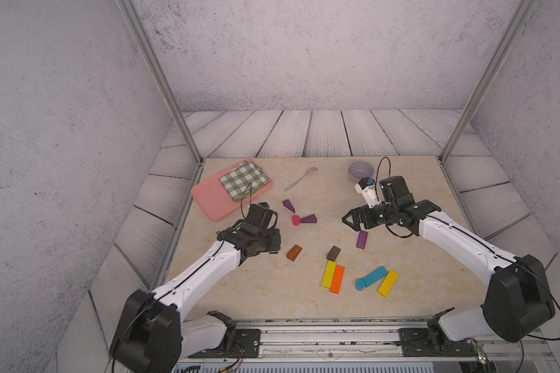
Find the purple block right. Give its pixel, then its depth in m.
(363, 236), 0.959 m
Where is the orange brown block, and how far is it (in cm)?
(293, 254), 91.1 cm
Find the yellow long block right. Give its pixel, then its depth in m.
(387, 283), 0.850 m
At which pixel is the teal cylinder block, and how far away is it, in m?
(381, 272), 0.886 m
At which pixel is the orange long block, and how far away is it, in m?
(336, 283), 0.856 m
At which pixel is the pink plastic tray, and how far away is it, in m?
(244, 181), 1.139 m
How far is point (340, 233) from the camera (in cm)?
98.5
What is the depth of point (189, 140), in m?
1.16
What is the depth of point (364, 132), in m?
1.17
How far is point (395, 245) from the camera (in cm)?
94.9
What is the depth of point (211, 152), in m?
1.25
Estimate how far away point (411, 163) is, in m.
1.23
